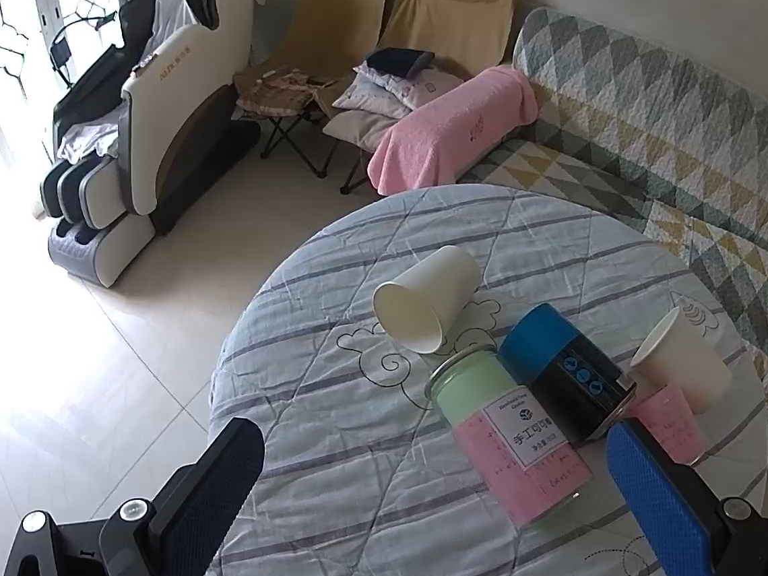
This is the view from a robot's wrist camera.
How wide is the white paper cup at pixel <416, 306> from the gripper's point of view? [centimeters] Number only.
5.9
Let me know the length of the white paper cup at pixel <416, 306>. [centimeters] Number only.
10.3
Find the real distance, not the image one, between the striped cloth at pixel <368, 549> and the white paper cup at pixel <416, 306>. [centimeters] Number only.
19.4
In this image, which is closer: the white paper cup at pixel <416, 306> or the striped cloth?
striped cloth
